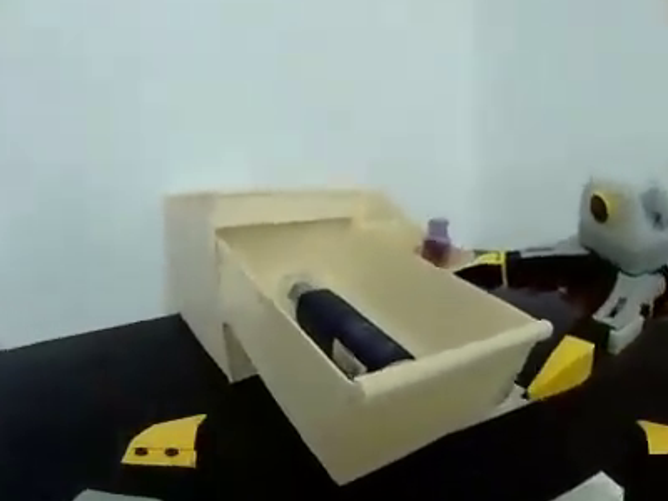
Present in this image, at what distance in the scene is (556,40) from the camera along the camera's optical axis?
1.953ft

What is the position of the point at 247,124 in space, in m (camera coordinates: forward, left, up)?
(0.455, 0.124, 0.170)

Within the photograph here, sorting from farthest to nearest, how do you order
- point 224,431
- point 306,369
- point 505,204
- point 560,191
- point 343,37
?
1. point 505,204
2. point 560,191
3. point 343,37
4. point 224,431
5. point 306,369

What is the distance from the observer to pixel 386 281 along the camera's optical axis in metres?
0.262

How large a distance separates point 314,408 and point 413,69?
680 mm

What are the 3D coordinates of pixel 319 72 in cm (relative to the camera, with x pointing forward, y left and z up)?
(51.1, 3.4, 27.9)

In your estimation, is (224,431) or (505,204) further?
(505,204)

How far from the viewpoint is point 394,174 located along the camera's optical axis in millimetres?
649

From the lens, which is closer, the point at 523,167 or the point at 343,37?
the point at 343,37

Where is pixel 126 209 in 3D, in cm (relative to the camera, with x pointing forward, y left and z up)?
(37.0, 25.4, 5.0)

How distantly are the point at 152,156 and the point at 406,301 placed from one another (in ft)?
1.128

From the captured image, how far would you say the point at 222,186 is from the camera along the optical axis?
0.447 metres

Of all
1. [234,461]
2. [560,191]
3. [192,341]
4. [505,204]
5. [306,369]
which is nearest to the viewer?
[306,369]

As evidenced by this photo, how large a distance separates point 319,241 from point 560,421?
23.4cm

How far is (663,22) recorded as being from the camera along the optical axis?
375 mm

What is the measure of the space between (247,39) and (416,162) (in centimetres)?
41.0

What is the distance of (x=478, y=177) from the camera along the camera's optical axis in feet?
2.706

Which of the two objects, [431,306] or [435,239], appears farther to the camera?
[435,239]

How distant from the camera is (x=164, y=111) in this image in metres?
0.380

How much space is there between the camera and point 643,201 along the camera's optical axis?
0.167 m

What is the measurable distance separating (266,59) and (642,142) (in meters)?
0.726

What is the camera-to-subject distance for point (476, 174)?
825 mm

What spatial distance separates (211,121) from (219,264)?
272 mm
